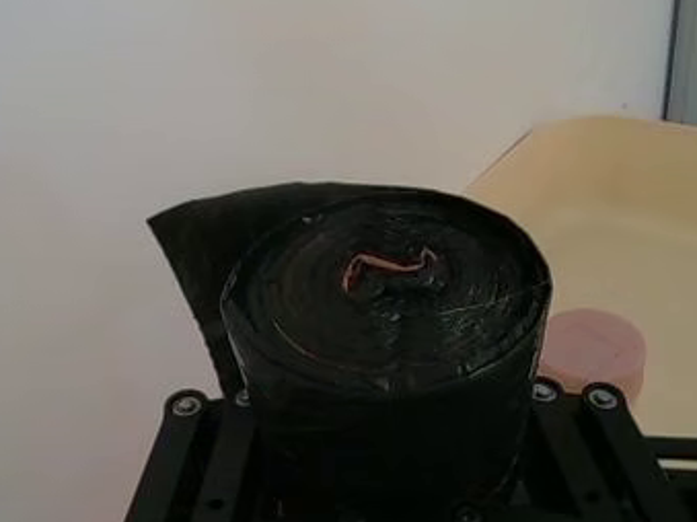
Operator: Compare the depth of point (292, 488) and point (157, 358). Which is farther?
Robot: Point (157, 358) is further.
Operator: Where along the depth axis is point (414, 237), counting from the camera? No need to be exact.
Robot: 14 cm from the camera.
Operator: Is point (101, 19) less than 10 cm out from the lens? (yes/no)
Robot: No
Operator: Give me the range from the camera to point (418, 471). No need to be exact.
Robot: Looks like 12 cm.
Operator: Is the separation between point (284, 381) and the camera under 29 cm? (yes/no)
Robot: Yes
